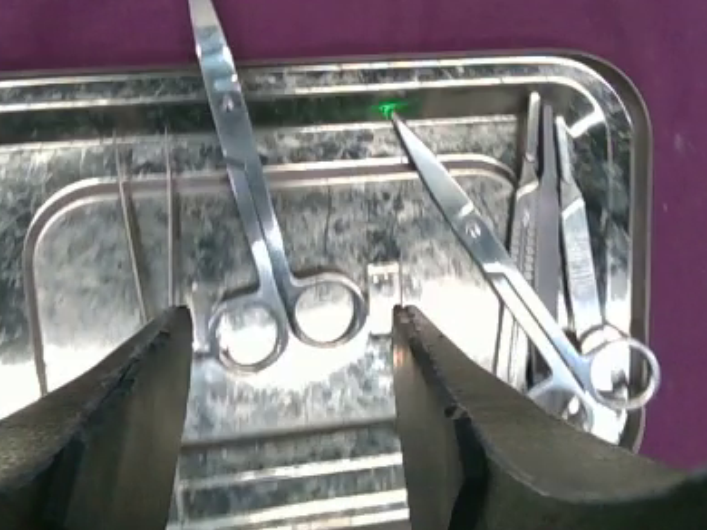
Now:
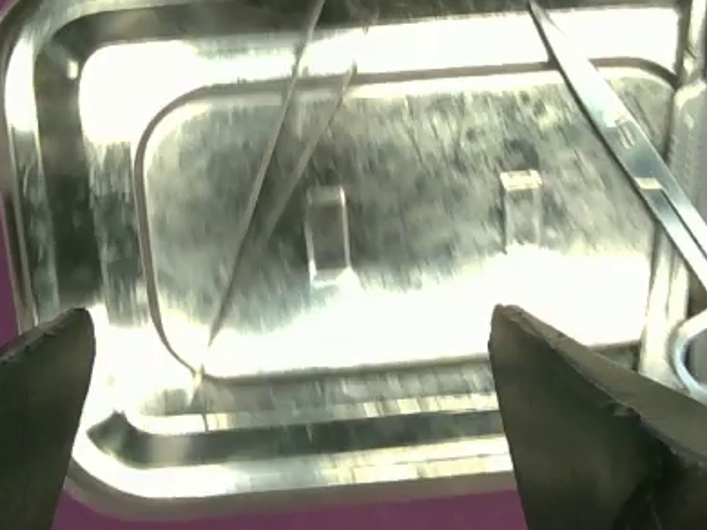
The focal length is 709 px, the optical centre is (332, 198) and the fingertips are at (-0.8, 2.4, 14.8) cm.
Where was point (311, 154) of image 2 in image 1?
[192, 245]
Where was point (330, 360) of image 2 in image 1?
[212, 432]
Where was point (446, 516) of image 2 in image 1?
out of view
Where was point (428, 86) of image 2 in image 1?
[300, 184]
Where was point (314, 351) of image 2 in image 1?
[197, 424]
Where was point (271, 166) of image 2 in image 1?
[155, 256]
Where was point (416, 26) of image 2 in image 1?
[288, 131]
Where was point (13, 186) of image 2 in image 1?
out of view
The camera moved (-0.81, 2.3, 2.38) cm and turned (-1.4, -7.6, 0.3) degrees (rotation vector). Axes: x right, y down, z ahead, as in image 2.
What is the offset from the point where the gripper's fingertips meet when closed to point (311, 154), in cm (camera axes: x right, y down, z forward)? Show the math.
In image 1: (192, 245)
Lens distortion: small
With the camera's turn undone = (192, 245) rotated by (1.4, 7.6, -0.3) degrees = (288, 227)
Shift in y = 227 - 154 = 73 px
Pixels from centre = 227 - 198 = 29 px
Depth = (focal length × move down - pixels from centre × move ahead) / shift = (709 × 2.3 - 29 × 2.38) / 73 = (1630.7 - 69.02) / 73 = 1561.68 / 73 = 21.4 cm
Right of the camera = (x - centre x) × depth / focal length = (311 - 332) × 21.4 / 709 = -0.6 cm
Down from the camera = (y - centre y) × depth / focal length = (154 - 198) × 21.4 / 709 = -1.3 cm
From the fingertips = (right, down, depth) - fingertips = (-0.6, -1.3, 21.4) - (-0.8, 2.4, 14.8) = (0.2, -3.7, 6.6) cm
Would closing now pinch that exact spot? no
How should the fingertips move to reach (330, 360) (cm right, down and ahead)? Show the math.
In image 1: (212, 432)
Lens distortion: small
With the camera's turn undone = (212, 432) rotated by (1.4, 7.6, -0.3) degrees = (309, 410)
Shift in y = 410 - 360 = 50 px
Pixels from centre = 410 - 198 = 212 px
Depth = (focal length × move down - pixels from centre × move ahead) / shift = (709 × 2.3 - 212 × 2.38) / 50 = (1630.7 - 504.56) / 50 = 1126.14 / 50 = 22.5 cm
Right of the camera = (x - centre x) × depth / focal length = (330 - 332) × 22.5 / 709 = -0.1 cm
Down from the camera = (y - centre y) × depth / focal length = (360 - 198) × 22.5 / 709 = 5.1 cm
From the fingertips = (right, down, depth) - fingertips = (-0.1, 5.1, 22.5) - (-0.8, 2.4, 14.8) = (0.7, 2.7, 7.7) cm
Would closing now pinch that exact spot? no
